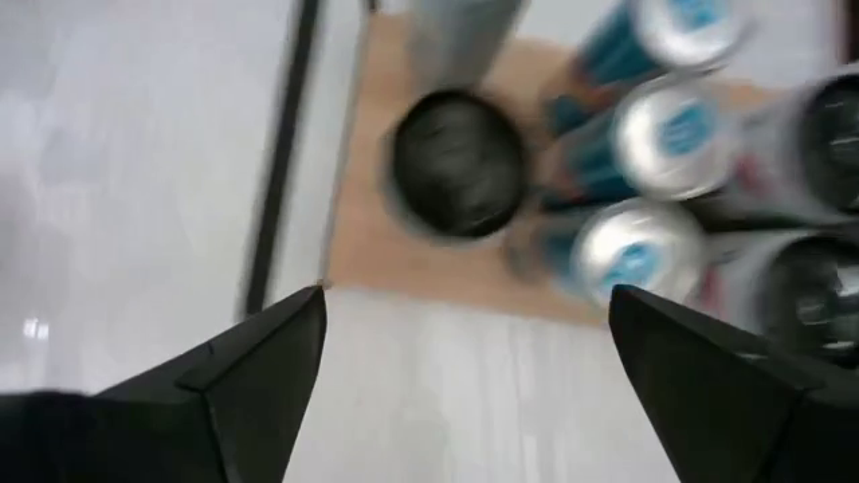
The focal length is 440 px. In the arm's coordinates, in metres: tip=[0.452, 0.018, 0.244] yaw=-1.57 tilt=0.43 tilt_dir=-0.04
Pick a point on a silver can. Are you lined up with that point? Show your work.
Silver can: pixel (592, 248)
Where the gripper would land: (438, 289)
Gap right in the image ≈ 0.058 m
Gap up in the image ≈ 0.021 m
Image right, in the arm's axes = (cos(yaw), sin(yaw)) = (cos(-1.57), sin(-1.57)) = (0.001, -1.000)
Image up, in the arm's axes = (-sin(yaw), cos(yaw)) = (1.000, 0.001)
Move = gap right * image right + gap up * image up = 0.058 * (0.001, -1.000) + 0.021 * (1.000, 0.001) = (0.021, -0.058) m
Goal = tip + move = (0.452, 0.018) + (0.021, -0.058) = (0.473, -0.040) m
Length of the move = sqrt(0.021^2 + (-0.058)^2) = 0.062 m
Lined up (within 0.02 m)? 0.062 >= 0.02, so no
